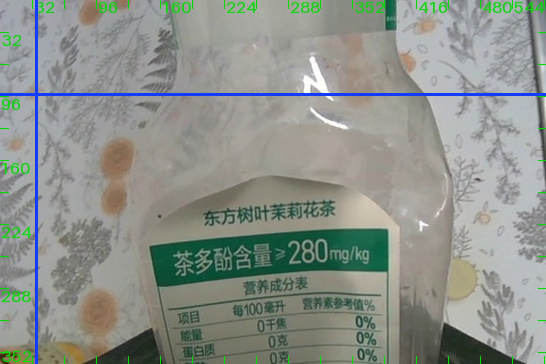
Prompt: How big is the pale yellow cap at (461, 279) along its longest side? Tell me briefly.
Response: 3.0 centimetres, roughly.

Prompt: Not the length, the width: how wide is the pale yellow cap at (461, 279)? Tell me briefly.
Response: 1.9 centimetres wide.

